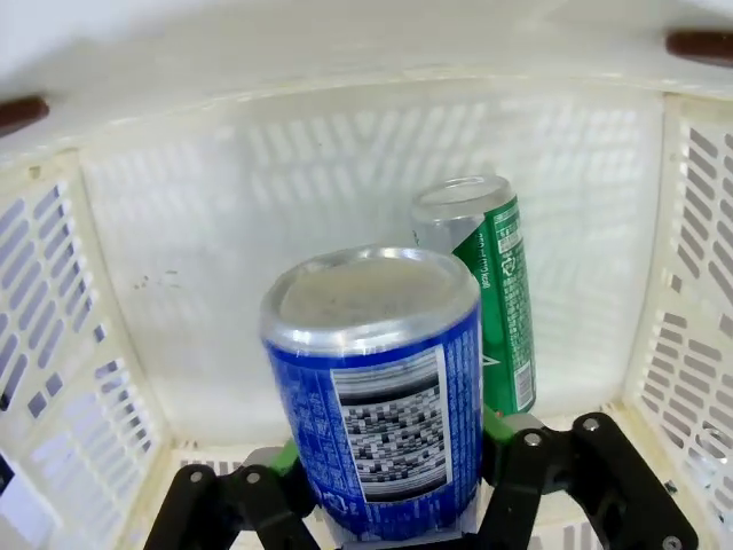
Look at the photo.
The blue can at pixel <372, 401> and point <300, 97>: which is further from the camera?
point <300, 97>

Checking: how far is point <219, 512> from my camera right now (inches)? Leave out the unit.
3.9

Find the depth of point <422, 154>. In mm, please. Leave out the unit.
200

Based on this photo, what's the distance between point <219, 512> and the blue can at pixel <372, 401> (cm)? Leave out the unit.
5.8

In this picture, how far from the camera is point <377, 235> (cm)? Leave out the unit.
21.6

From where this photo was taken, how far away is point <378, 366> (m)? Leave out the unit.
0.085

